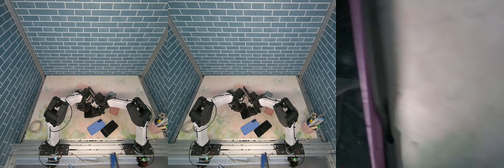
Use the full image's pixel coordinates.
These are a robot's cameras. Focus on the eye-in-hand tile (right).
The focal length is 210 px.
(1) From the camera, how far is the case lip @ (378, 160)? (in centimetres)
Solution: 7.6
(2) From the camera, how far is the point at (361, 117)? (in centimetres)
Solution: 7.9
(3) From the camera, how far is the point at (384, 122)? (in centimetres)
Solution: 7.3
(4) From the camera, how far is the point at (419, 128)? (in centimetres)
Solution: 6.9
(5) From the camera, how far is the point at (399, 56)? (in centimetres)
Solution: 6.3
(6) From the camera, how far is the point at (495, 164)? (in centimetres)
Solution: 6.8
